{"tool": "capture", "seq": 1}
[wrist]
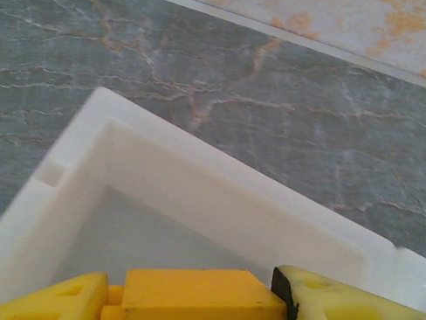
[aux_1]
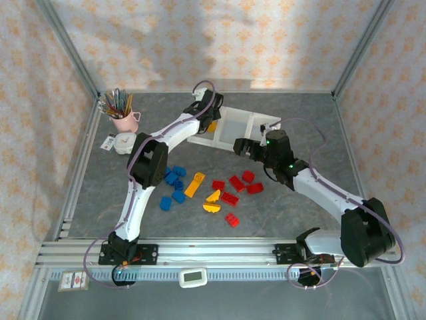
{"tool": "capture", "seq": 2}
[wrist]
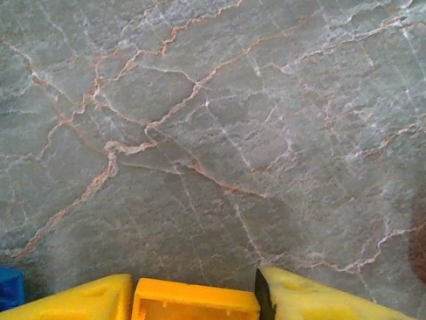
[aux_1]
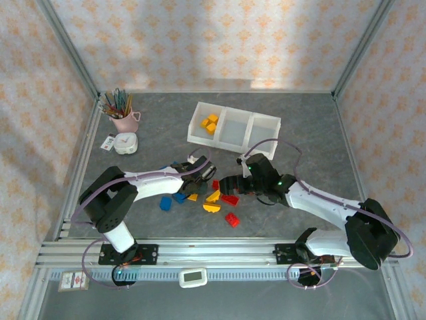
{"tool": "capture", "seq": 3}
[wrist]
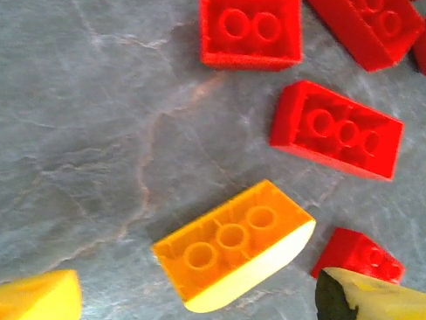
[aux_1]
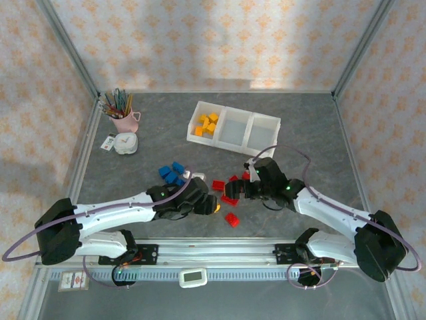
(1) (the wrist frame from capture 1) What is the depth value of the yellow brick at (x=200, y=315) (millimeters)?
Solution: 76 millimetres.
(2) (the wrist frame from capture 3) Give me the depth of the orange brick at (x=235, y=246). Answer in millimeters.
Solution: 143 millimetres.
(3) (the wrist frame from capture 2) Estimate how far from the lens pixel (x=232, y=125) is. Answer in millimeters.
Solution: 96 millimetres.
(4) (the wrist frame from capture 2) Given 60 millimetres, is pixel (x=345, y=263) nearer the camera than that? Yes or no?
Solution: No.
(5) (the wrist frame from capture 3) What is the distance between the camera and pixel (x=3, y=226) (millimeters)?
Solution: 134 millimetres.
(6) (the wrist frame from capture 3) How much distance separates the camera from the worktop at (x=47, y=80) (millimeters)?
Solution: 140 millimetres.
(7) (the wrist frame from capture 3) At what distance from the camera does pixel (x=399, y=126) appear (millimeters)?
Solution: 182 millimetres.
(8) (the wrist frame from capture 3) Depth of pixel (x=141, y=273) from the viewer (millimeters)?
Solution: 155 millimetres.
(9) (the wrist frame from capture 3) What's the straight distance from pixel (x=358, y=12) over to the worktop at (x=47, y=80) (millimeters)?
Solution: 155 millimetres.
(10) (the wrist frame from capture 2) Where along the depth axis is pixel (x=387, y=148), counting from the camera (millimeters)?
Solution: 99 millimetres.
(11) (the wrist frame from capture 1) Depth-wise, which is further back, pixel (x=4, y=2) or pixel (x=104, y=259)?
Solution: Pixel (x=4, y=2).
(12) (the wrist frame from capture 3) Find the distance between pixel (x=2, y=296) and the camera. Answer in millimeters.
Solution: 72 millimetres.
